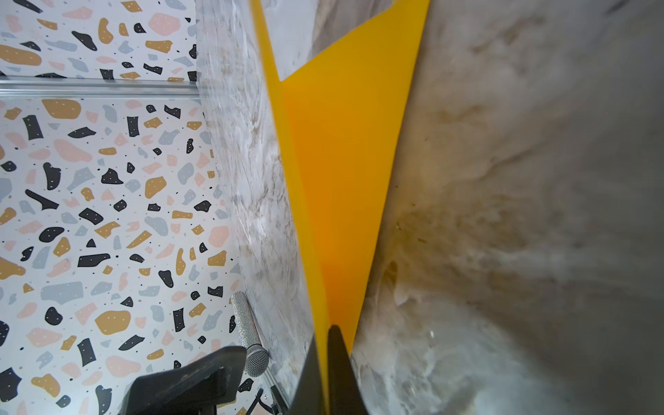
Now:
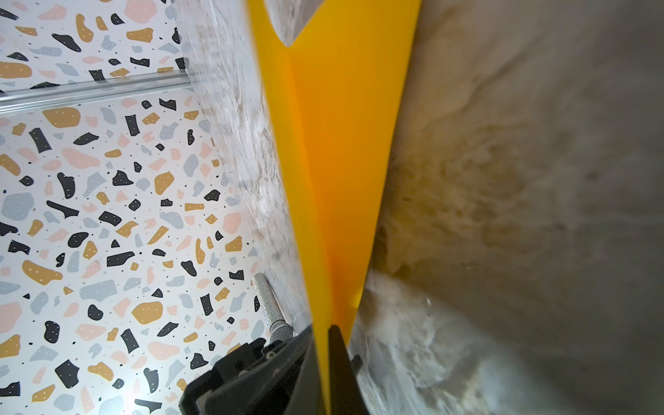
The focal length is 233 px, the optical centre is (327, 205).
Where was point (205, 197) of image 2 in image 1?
[195, 207]
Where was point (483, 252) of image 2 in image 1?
[488, 294]
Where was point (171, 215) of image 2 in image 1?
[157, 220]
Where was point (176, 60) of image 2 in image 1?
[189, 73]
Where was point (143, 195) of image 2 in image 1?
[130, 197]
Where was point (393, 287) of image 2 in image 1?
[397, 318]
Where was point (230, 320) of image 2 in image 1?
[202, 339]
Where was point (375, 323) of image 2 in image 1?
[372, 353]
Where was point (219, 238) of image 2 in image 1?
[203, 250]
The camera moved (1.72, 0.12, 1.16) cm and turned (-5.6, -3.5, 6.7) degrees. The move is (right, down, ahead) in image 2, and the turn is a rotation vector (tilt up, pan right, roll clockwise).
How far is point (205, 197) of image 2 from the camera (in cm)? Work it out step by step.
Same point in image 1: (195, 207)
Lens distortion: small
Without the rotation = (195, 207) rotated by (5.6, 3.5, -6.7) degrees = (213, 199)
Parallax in x = 213 - 205 = 8 px, too small to triangulate
Depth by eye ≈ 68.0 cm
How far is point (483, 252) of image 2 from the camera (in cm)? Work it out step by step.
Same point in image 1: (488, 294)
Lens distortion: small
Without the rotation = (488, 294) rotated by (5.6, 3.5, -6.7) degrees = (513, 252)
Parallax in x = 513 - 483 = 30 px
Pixels from centre = 513 - 327 = 186 px
Depth = (focal length · move right - pixels from centre · move ahead) / parallax = (233 · 1.72 - 186 · 1.16) / 30 = (400.76 - 215.76) / 30 = 185 / 30 = 6.2 cm
